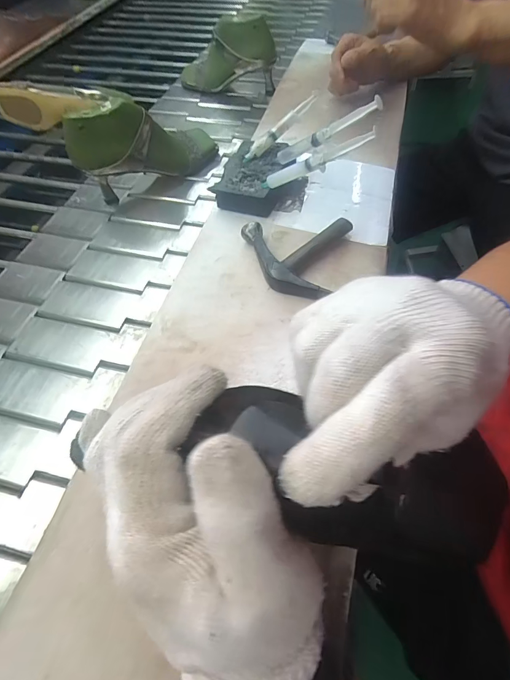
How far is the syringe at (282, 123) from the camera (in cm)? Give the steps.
Edges: (245, 161), (318, 94)
Actual span ≈ 14.4 cm
Span in the image = √((318 - 245)² + (161 - 94)²) = 99 px
Focal length ≈ 350 px
Depth = focal length · actual span / span in the image = 350 · 14.4 / 99 = 50.9 cm
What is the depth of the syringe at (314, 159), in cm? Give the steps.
Edges: (266, 185), (375, 133)
Actual span ≈ 14.7 cm
Span in the image = √((375 - 266)² + (185 - 133)²) = 121 px
Depth = focal length · actual span / span in the image = 350 · 14.7 / 121 = 42.5 cm
